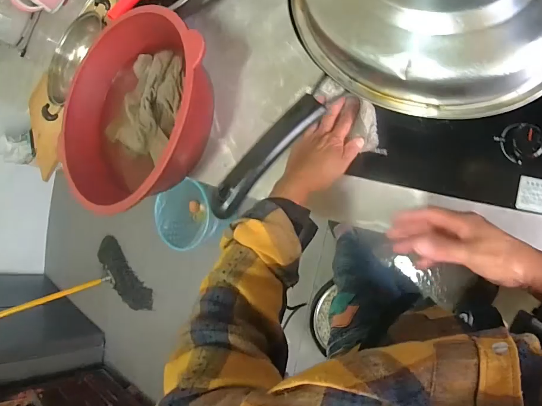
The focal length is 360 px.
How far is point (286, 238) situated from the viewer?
391 millimetres

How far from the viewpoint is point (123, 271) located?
199.3 centimetres

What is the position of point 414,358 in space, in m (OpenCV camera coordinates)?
(0.087, 0.106, 0.210)

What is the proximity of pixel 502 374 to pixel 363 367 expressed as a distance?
0.316ft

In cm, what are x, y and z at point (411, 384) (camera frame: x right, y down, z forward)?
(7.7, 11.5, 19.0)

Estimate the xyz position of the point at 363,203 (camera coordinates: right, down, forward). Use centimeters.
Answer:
(13.4, 0.1, 51.9)

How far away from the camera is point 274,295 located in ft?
1.231

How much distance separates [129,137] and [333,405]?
66.3 cm

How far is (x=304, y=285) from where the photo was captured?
1.470 m

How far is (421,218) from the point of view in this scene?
1.145 ft

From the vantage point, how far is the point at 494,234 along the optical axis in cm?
27.8

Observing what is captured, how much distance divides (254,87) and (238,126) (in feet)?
0.249

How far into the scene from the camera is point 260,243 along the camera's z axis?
1.267ft

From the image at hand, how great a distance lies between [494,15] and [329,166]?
279 mm

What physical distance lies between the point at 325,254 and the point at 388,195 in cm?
97.3

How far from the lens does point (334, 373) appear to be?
0.645 ft

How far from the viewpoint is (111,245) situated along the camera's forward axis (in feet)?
6.651
